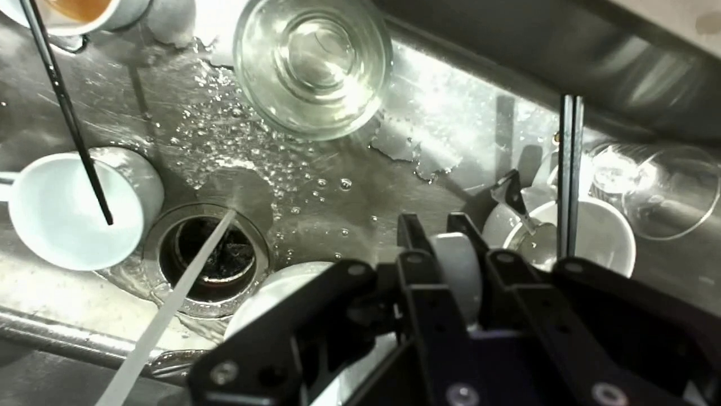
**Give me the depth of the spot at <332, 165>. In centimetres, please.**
about 36.9 centimetres

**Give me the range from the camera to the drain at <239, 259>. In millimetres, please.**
about 405 millimetres

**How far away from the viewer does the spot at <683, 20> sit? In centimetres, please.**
about 16.8 centimetres

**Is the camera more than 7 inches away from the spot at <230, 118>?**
yes

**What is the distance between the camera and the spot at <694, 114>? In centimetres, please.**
about 28.3 centimetres

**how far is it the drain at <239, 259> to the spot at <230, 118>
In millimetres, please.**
about 139 millimetres

